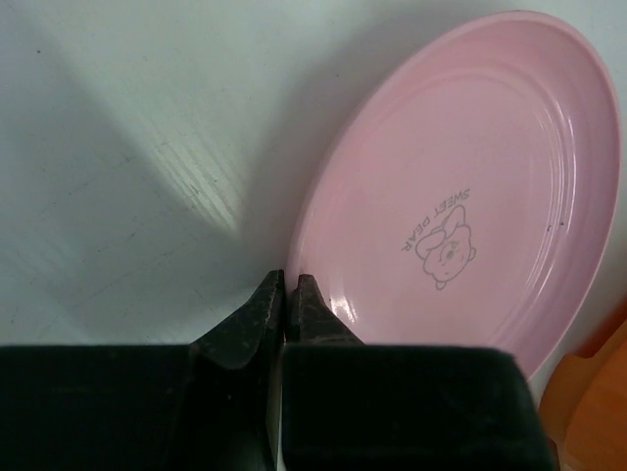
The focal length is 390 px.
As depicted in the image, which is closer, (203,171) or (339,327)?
(339,327)

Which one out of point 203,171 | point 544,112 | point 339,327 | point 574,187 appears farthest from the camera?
point 574,187

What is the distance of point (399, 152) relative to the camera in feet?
0.50

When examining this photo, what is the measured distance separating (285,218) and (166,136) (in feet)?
0.17

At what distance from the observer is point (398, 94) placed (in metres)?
0.14

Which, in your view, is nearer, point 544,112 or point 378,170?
point 378,170

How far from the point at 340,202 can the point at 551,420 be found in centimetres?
27.4

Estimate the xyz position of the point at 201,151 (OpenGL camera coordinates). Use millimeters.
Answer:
(-35, 30, -130)

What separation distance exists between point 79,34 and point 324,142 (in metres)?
0.09

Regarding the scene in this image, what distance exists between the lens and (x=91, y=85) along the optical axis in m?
0.11

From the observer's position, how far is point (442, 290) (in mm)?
191

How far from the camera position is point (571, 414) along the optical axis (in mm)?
278

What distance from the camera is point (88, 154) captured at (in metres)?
0.12

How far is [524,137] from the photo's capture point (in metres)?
0.18

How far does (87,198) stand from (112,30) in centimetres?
4.9

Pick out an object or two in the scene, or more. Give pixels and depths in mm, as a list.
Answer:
- pink plate (470, 187): 178 mm

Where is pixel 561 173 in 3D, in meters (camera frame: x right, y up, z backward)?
(0.135, 0.035, -0.201)

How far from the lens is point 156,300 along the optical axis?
0.14 metres
